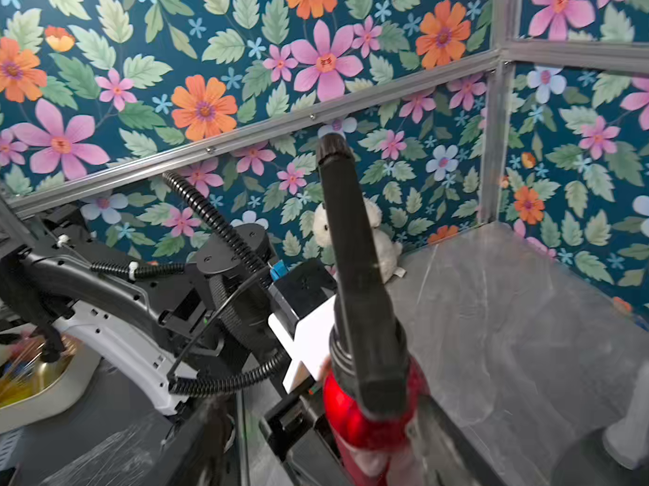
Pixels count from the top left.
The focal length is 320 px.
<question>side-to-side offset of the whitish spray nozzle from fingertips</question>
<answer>0.296 m right</answer>
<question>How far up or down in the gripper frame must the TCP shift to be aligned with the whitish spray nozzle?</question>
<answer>0.200 m down</answer>
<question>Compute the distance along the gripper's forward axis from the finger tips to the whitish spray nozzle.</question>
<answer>about 0.126 m</answer>
